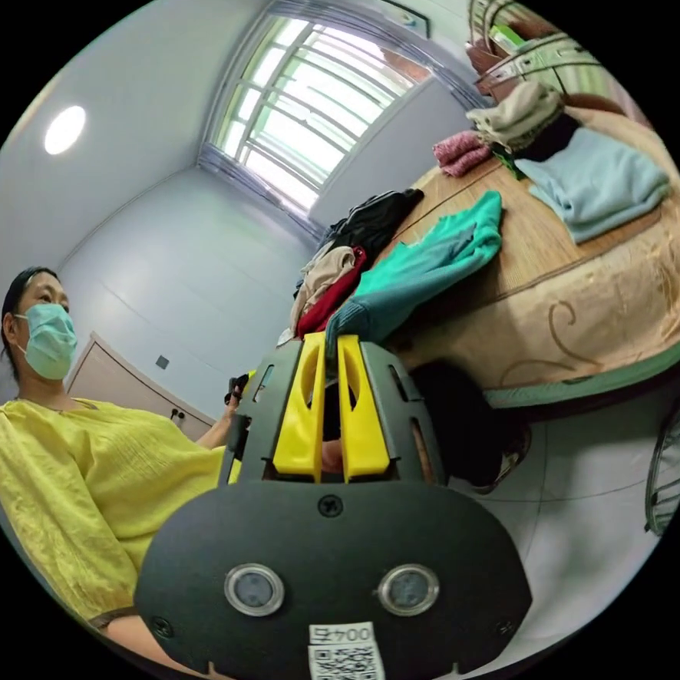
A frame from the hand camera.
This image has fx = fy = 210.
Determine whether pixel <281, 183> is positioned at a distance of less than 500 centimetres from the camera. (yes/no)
yes

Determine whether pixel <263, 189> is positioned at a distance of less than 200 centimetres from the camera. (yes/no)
no

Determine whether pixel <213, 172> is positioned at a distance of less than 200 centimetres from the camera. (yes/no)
no

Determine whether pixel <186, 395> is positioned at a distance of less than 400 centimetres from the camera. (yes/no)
yes

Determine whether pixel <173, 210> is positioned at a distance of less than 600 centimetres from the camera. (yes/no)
yes

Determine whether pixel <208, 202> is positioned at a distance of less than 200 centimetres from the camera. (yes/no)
no

